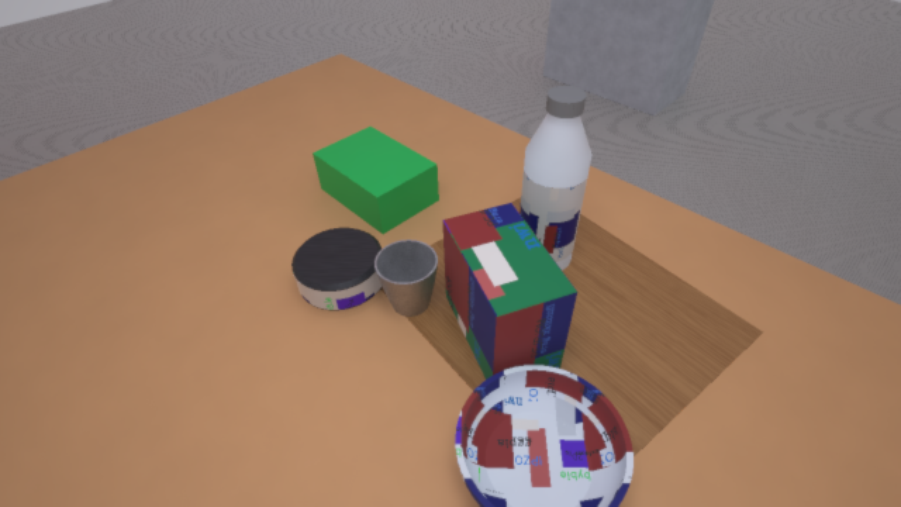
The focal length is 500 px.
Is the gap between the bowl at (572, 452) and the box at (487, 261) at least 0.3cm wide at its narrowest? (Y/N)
Y

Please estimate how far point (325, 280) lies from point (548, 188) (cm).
21.1

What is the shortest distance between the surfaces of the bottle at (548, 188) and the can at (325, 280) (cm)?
13.4

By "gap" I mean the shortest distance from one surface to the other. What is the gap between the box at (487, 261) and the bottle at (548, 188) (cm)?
2.7

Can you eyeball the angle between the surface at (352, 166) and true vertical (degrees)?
90

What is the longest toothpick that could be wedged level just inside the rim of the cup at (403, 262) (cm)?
5.1

